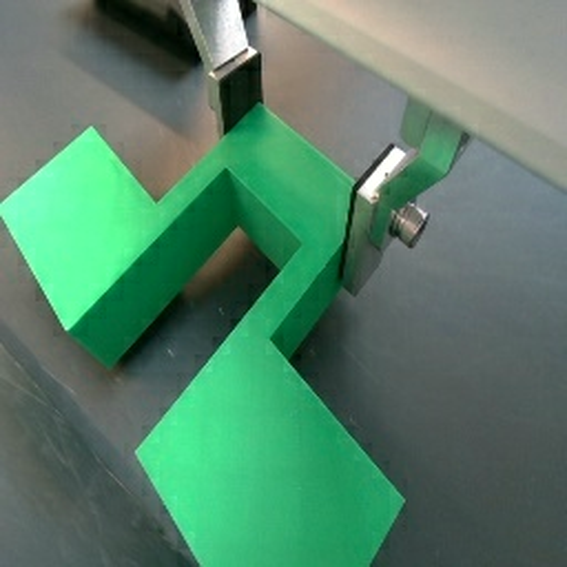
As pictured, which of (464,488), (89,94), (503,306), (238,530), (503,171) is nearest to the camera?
(238,530)

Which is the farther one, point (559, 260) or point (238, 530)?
point (559, 260)

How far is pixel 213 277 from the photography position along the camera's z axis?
166mm

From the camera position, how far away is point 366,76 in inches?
9.02

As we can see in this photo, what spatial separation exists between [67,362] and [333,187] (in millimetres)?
127

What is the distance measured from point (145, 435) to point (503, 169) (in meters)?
0.211

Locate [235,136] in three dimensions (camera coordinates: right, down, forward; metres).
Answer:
(-0.019, -0.050, 0.157)

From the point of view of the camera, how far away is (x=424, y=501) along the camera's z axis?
0.413 ft

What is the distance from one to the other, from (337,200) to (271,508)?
8.7 centimetres

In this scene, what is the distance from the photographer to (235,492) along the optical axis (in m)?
0.100

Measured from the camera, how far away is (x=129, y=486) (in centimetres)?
12.8

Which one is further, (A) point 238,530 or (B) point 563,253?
(B) point 563,253

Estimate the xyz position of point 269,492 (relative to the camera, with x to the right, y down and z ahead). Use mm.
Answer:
(-2, 46, 100)

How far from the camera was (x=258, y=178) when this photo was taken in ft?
0.479

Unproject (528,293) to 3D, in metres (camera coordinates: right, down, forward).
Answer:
(0.118, 0.004, 0.161)

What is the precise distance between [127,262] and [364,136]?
0.144m

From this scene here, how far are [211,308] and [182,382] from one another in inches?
1.10

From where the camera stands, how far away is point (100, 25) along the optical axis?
25.6 centimetres

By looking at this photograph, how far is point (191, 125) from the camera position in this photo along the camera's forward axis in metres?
0.210

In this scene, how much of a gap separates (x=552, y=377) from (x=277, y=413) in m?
0.122

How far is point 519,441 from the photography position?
13.4cm

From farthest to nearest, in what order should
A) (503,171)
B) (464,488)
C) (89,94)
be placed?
(89,94) → (503,171) → (464,488)

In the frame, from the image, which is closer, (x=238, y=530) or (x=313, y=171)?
(x=238, y=530)
